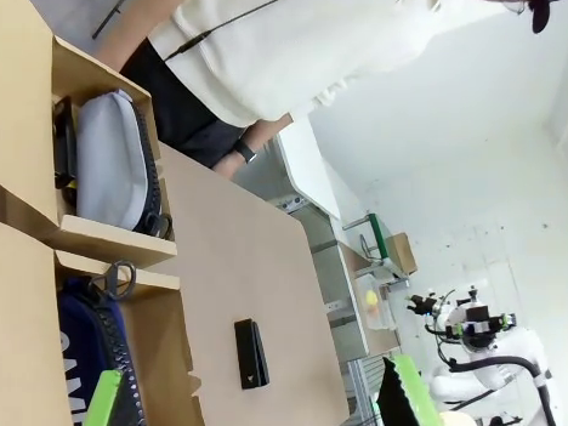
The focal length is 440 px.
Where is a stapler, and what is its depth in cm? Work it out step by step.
Pixel: (250, 351)
Endpoints: (247, 320), (255, 387)
Size in the image = sqrt((255 - 247)**2 + (387 - 320)**2) = 67 px
Real size ~ 11.8 cm
Depth = focal length * real size / size in the image = 440 * 11.8 / 67 = 77.5 cm
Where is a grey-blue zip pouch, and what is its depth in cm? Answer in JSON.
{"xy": [115, 165], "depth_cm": 47.8}
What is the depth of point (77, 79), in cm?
50.3
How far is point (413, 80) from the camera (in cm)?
235.1
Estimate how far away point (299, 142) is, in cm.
163.8
